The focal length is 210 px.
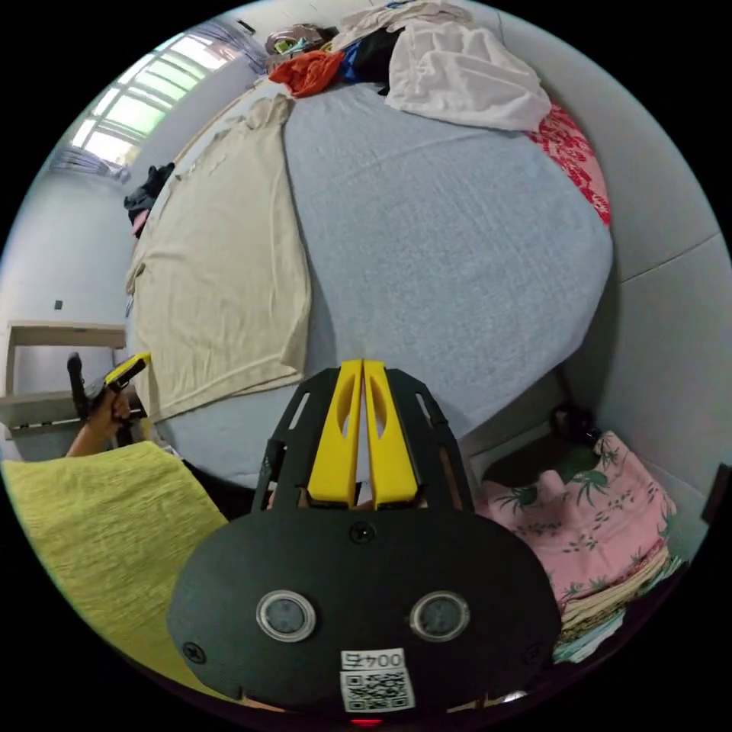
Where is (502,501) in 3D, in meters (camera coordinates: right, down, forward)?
(0.589, 0.562, 0.716)

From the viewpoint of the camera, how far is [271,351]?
0.255 m

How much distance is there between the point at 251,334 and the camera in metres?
0.265

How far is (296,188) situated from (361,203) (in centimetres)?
12.7

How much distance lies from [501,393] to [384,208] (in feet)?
0.815

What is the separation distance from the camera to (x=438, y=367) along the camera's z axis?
20.5 centimetres

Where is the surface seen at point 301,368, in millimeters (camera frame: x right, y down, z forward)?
(-79, -5, 243)

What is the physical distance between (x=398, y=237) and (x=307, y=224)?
0.424 ft

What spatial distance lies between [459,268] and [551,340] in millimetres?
124

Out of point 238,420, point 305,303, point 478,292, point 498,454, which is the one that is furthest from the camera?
point 498,454

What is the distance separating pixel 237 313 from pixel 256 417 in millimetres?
155

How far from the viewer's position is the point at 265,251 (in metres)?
0.254

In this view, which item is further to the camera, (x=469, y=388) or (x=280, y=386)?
(x=280, y=386)

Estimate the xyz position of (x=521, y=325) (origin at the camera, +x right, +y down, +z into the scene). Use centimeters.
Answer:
(15.4, -4.7, 17.9)

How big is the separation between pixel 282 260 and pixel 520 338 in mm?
298

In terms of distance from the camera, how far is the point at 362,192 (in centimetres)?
21.7

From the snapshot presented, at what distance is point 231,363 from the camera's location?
27.9cm

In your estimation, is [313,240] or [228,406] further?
[228,406]

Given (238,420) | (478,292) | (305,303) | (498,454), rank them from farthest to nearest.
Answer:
(498,454) → (238,420) → (305,303) → (478,292)

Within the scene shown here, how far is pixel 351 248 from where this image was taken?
0.737 ft

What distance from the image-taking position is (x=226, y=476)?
1.008 ft

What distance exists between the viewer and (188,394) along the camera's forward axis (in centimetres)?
32.2
